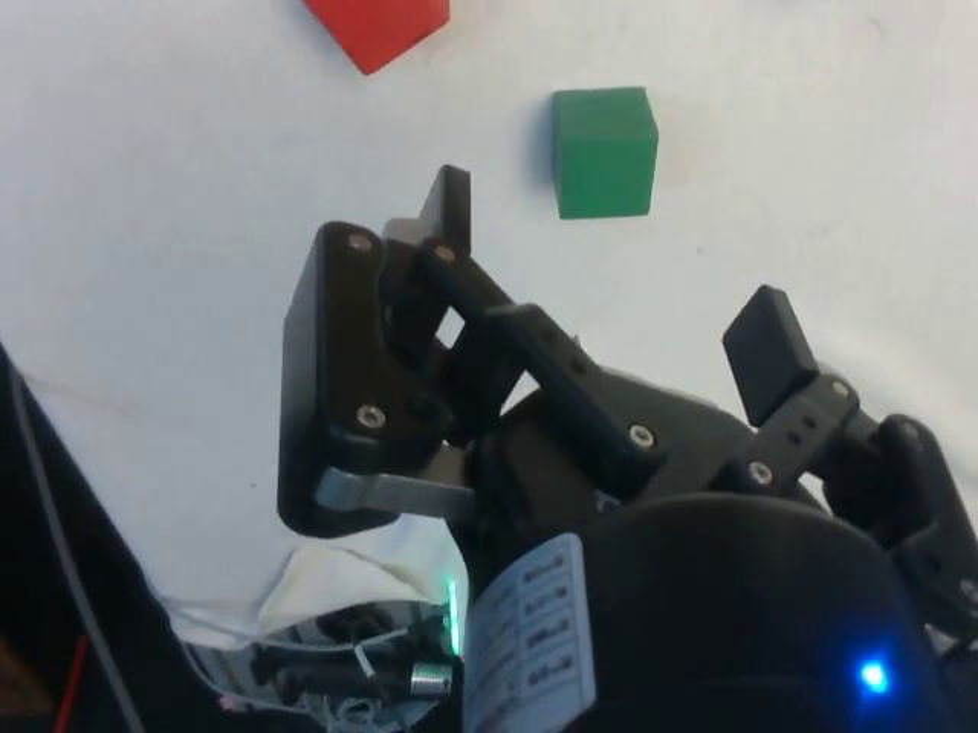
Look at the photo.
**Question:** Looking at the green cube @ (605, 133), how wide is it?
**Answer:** 51 mm.

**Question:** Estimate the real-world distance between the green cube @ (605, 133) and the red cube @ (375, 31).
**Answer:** 125 mm.

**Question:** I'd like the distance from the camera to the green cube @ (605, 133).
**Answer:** 473 mm.

